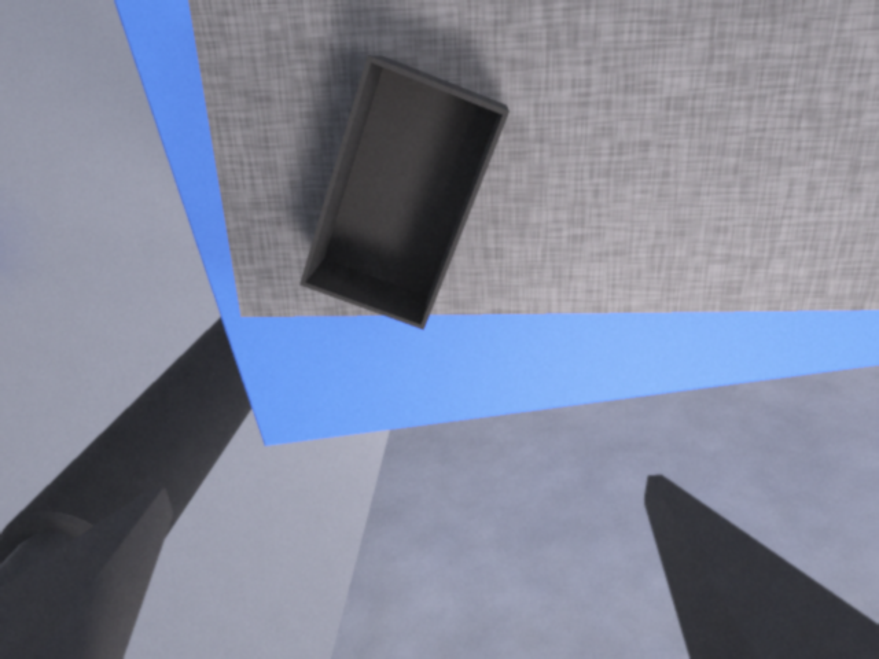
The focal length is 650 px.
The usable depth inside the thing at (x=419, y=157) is 4.1 cm.
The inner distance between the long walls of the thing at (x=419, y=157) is 6.0 cm.
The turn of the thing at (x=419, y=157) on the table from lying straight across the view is 70 degrees.
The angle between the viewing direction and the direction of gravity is 23 degrees.
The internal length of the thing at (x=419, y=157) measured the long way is 10.5 cm.
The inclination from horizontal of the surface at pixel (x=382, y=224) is 0 degrees.
